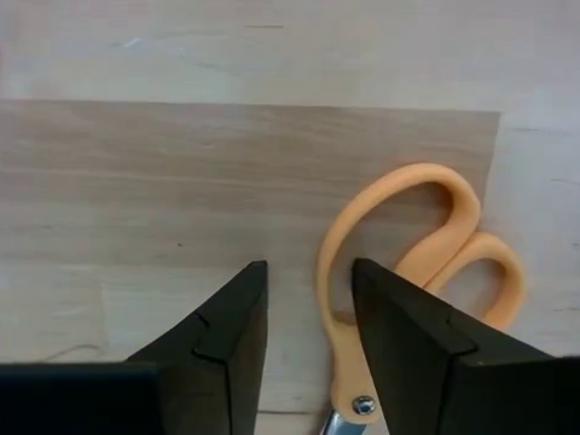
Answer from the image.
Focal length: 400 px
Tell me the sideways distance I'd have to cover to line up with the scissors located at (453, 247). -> Right 3.7 centimetres
